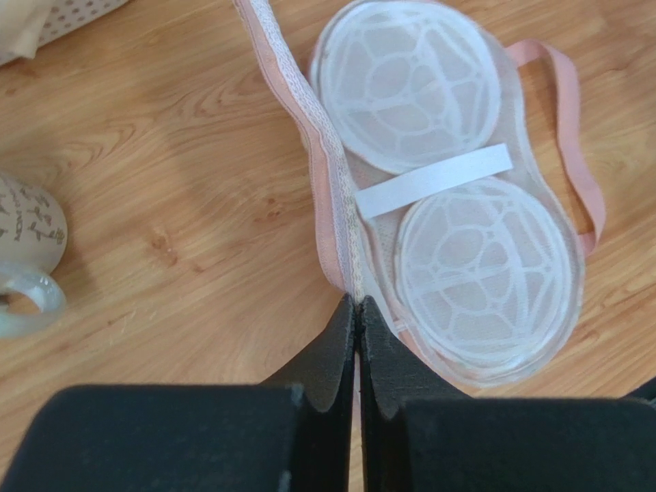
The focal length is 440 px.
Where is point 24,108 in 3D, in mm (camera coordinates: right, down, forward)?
(-237, -108, 365)

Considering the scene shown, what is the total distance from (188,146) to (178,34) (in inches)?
3.77

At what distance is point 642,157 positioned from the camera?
0.37 meters

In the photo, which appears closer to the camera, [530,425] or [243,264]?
[530,425]

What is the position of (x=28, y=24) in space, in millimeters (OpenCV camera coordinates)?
(-185, -138, 289)

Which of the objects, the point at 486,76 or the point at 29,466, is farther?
the point at 486,76

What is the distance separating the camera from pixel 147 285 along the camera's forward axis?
353 mm

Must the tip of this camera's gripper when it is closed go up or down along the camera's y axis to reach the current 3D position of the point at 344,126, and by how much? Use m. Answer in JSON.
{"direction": "up", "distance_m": 0.113}

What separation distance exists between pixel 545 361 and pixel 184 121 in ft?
1.14

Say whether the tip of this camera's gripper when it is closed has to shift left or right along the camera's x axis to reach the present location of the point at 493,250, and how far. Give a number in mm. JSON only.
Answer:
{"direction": "right", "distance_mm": 122}

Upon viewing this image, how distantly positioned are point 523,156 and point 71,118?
36.6 cm

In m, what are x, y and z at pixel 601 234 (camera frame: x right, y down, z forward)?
(0.236, -0.010, 0.363)

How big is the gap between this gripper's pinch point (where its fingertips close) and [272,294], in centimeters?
21.2

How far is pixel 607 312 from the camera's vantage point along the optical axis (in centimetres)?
35.6

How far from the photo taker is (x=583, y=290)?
0.36 meters

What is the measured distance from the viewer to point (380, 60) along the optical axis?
13.87 inches

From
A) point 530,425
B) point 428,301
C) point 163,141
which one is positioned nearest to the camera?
point 530,425

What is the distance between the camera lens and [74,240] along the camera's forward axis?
0.35 metres

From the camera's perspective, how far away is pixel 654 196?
0.37m

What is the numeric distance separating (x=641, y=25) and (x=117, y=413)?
0.51m

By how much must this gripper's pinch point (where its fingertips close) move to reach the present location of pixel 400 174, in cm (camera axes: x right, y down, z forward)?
(4.7, -7.7, 19.8)

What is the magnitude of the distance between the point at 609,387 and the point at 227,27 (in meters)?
0.44

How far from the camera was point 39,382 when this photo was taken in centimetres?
34.3

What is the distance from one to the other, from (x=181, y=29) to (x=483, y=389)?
385mm

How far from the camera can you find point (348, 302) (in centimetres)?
13.2

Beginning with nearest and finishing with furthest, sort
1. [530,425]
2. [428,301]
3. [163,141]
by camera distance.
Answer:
[530,425]
[428,301]
[163,141]

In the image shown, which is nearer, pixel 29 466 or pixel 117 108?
pixel 29 466
